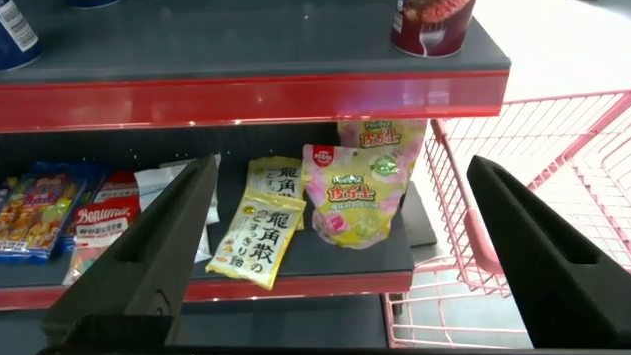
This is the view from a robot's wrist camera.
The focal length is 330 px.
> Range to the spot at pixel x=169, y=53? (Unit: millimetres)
It's roughly 300 millimetres from the lens.
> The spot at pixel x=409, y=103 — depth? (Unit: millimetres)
About 292 millimetres from the camera.
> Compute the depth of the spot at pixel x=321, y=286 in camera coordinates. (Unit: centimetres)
That's 59.4 centimetres.
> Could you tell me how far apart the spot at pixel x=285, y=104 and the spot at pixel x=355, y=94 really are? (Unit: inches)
That's roughly 2.4 inches.
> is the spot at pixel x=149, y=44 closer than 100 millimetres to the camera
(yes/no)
No.
